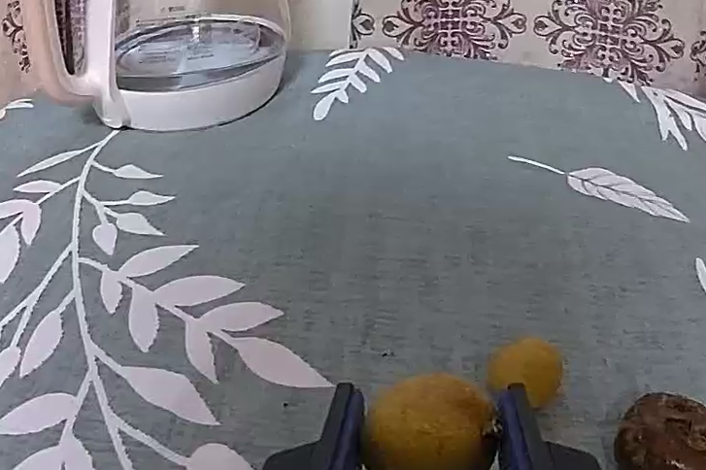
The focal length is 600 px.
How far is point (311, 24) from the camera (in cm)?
56.5
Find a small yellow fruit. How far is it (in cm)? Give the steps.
Position in the image: (531, 364)
Edges: (491, 356), (560, 382)
Size in the image = √((560 − 491)² + (382 − 356)²) = 74 px
True size ≈ 2.6 cm
Distance = focal length × true size ÷ size in the image = 600 × 2.6 ÷ 74 = 21.1 cm
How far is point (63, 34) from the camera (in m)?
0.508
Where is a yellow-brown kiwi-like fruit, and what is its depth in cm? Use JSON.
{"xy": [429, 434], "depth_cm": 10.7}
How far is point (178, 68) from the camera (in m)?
0.353
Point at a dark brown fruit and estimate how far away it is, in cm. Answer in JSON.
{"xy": [672, 443], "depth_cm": 17.5}
